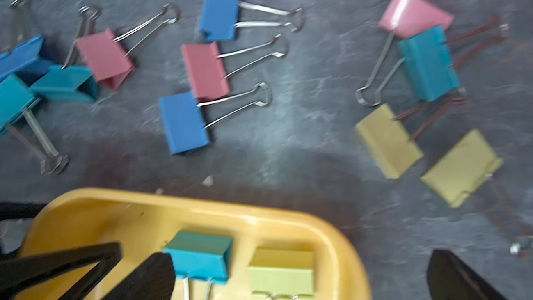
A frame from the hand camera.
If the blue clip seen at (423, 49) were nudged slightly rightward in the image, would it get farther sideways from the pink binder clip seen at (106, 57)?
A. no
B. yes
B
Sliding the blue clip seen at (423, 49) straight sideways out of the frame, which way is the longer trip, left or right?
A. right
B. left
B
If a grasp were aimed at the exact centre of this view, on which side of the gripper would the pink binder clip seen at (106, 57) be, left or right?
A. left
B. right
A
